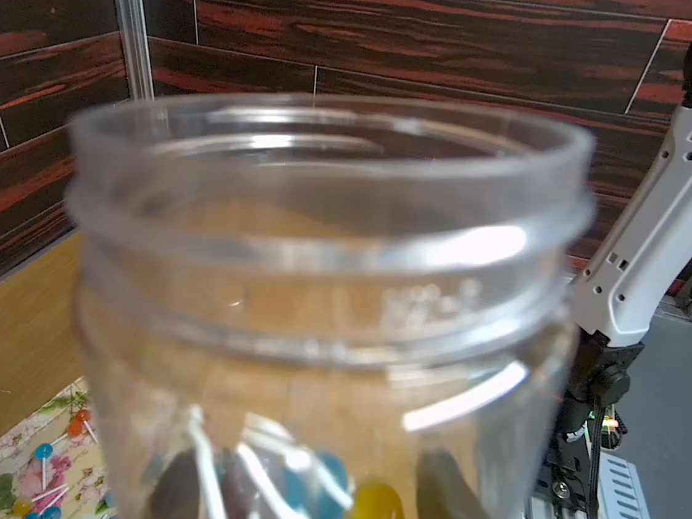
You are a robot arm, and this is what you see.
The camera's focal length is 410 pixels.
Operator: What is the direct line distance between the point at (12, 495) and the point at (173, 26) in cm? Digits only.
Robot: 66.7
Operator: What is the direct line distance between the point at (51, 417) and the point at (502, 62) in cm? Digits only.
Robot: 70.6
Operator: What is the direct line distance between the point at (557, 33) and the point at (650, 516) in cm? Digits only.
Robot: 53.8
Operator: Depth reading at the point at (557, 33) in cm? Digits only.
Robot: 58.5
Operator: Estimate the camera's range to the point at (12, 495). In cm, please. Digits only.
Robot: 35.1
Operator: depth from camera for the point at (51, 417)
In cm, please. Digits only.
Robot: 40.9
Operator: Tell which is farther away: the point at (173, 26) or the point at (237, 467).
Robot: point at (173, 26)
